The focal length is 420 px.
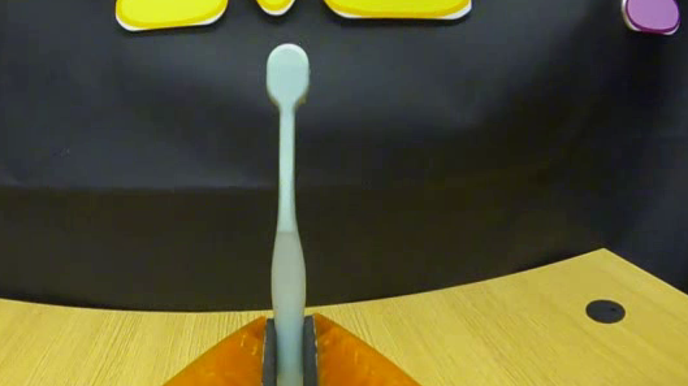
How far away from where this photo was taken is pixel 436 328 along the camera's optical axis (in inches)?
15.91

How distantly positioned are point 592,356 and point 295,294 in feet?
1.236

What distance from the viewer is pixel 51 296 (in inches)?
14.72

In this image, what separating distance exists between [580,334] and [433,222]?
22.5 centimetres

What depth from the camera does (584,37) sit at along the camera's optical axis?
1.296 feet

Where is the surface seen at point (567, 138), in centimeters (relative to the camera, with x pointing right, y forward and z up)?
(26.7, 44.0, 6.4)

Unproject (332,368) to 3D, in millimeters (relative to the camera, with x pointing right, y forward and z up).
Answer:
(-2, 117, -61)

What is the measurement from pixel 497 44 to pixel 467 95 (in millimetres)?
69

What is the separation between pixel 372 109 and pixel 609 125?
32.3cm

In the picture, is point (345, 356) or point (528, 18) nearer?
point (345, 356)

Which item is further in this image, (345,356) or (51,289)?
(51,289)

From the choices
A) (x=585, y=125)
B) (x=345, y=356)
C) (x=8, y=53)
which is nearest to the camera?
(x=345, y=356)

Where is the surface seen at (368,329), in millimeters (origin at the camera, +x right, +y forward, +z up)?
(27, 400, -157)

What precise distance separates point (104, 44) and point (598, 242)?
0.670 metres

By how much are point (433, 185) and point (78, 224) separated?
0.360 m

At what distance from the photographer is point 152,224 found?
0.365m

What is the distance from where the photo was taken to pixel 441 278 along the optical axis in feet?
1.552

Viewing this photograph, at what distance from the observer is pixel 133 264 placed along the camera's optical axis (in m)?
0.377

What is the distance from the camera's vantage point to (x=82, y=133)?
0.323 meters

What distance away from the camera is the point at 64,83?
0.305 metres

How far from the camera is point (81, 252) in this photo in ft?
1.179

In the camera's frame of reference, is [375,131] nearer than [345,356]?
No

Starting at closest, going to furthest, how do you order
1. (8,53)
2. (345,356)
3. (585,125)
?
(345,356) → (8,53) → (585,125)
